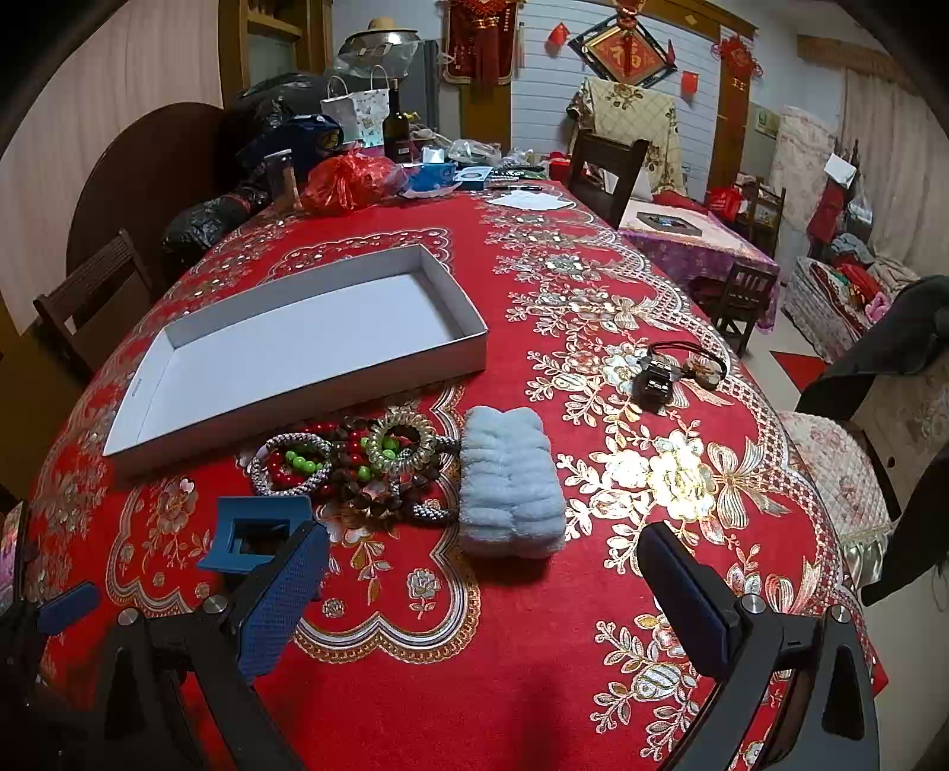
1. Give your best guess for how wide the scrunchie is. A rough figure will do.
5 cm
